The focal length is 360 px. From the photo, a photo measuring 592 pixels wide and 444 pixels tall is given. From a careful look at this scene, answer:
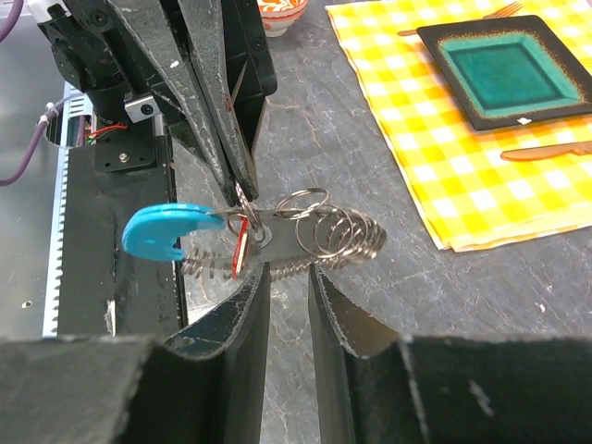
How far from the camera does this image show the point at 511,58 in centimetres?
52.8

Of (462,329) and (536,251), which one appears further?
(536,251)

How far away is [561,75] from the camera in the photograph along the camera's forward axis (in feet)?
1.667

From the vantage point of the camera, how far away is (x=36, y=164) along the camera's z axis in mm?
436

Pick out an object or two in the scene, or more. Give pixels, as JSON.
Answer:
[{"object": "red key", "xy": [239, 249]}, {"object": "keyring", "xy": [338, 236]}, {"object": "light-blue strip", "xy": [171, 228]}]

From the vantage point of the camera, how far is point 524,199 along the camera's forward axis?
420 millimetres

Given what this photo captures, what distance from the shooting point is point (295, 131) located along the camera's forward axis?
46.8cm

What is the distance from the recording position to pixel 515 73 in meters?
0.513

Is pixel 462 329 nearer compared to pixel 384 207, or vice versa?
pixel 462 329

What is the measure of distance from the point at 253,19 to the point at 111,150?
33.7cm

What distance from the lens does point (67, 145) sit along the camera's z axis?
1.480 ft

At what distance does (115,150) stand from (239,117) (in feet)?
1.076

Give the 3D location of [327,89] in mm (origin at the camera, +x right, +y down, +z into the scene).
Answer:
(47, -188, 508)

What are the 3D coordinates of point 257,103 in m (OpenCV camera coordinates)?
(-0.018, -0.059, 0.179)

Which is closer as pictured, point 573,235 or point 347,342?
point 347,342

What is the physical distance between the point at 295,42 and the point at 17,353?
601 mm

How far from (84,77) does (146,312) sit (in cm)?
25.2

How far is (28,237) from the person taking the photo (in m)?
0.389
